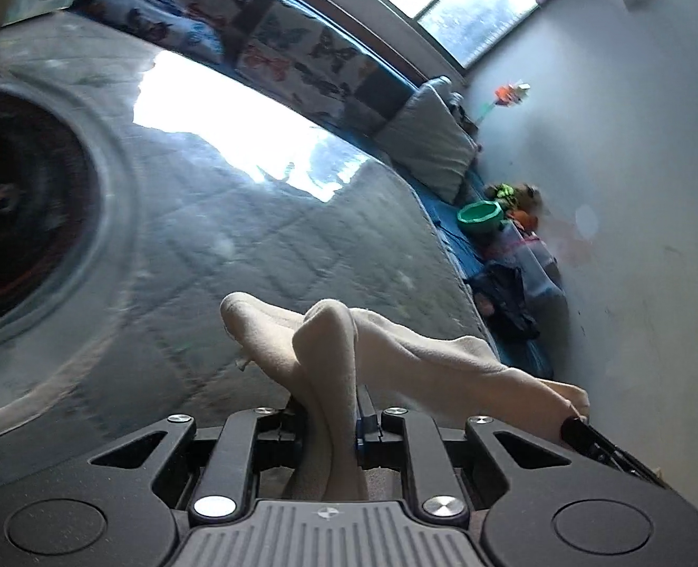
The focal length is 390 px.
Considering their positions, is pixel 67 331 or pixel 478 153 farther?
pixel 478 153

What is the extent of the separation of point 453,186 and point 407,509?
237.0 cm

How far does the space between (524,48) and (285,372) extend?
3.29m

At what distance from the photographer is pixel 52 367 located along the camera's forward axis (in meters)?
0.14

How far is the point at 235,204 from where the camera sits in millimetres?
313

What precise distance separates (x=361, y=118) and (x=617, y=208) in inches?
59.62

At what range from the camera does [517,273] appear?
1.74m

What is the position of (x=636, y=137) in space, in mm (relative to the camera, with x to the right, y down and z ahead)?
(1707, -873, 1736)

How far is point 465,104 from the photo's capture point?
2.77 m

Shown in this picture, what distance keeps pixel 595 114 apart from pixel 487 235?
115.5 centimetres

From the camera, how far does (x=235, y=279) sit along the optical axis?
0.26m

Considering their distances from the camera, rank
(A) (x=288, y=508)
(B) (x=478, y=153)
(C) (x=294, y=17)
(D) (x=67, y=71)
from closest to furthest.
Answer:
(A) (x=288, y=508), (D) (x=67, y=71), (C) (x=294, y=17), (B) (x=478, y=153)

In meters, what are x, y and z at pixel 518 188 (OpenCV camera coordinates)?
(1.051, -0.589, 2.223)

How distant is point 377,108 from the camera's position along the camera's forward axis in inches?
79.20

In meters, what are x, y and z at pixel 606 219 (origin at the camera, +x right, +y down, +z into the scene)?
(1.441, -0.369, 1.835)

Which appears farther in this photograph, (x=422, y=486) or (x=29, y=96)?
(x=29, y=96)

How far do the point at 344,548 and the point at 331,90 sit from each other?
6.467 feet

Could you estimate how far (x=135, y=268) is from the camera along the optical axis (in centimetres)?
20.8

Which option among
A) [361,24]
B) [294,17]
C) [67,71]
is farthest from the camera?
[361,24]

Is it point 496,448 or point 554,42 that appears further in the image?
point 554,42

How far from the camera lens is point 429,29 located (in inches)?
97.54

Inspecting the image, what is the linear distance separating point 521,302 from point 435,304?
4.607 feet

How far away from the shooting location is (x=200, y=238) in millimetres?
260
